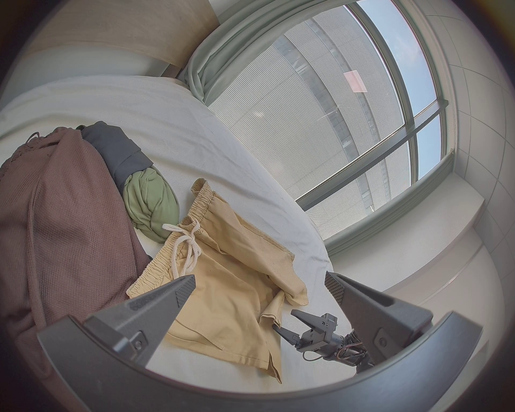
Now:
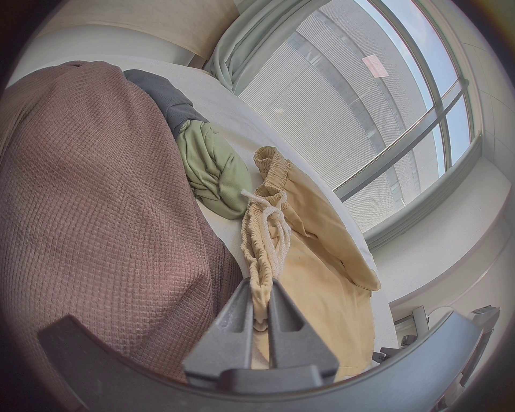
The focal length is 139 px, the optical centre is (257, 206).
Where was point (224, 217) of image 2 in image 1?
[155, 241]
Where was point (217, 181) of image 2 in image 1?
[150, 219]
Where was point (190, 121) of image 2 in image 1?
[131, 176]
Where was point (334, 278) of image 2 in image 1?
[250, 288]
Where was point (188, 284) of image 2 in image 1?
[123, 282]
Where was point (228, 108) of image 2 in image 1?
[188, 128]
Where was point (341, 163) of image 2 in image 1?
[308, 174]
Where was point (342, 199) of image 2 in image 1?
[307, 208]
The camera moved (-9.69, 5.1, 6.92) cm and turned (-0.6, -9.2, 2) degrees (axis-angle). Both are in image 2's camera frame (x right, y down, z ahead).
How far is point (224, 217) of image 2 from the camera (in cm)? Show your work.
In image 1: (155, 241)
Lens distortion: too large to triangulate
Depth by eye ≈ 15.8 cm
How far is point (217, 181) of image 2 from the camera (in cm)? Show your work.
In image 1: (150, 219)
Lens distortion: too large to triangulate
Depth by eye ≈ 14.7 cm
